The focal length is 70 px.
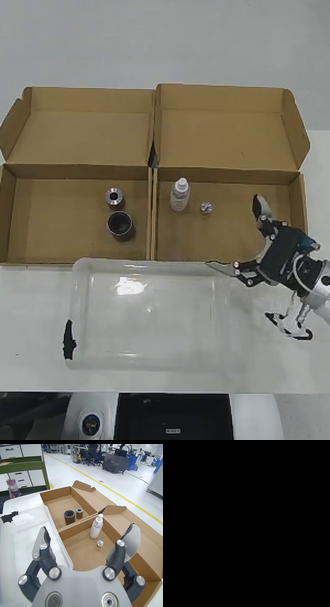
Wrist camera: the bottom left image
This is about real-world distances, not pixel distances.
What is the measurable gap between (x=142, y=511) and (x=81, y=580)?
194.3 cm

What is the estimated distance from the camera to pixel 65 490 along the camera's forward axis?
520mm

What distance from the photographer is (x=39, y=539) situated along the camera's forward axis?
0.315ft

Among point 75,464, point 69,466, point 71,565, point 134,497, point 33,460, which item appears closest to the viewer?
point 71,565

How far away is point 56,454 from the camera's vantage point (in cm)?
469.3

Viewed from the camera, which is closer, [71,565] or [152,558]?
[71,565]

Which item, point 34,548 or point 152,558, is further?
point 152,558

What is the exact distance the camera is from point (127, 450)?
109.72 inches

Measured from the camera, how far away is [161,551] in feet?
1.032

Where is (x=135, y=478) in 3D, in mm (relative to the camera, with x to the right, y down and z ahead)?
(2306, -2022, 2837)

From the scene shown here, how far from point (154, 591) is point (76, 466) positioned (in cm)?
407.4

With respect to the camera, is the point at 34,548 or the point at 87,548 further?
the point at 87,548

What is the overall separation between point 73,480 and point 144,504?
2040 millimetres

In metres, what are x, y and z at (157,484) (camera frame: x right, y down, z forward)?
(2.247, -1.220, 1.841)

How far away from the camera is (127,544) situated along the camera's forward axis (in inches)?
3.33

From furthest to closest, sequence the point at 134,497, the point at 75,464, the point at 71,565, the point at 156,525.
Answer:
the point at 75,464 > the point at 134,497 > the point at 156,525 > the point at 71,565

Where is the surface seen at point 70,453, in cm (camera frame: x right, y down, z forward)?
(-76.4, -481.4, 450.5)

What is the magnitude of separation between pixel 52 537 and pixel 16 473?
186.9cm

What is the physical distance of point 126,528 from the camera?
1.141 ft

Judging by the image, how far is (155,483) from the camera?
1870mm

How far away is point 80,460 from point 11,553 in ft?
15.085

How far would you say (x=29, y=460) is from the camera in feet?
2.235

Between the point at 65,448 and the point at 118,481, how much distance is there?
4.751m
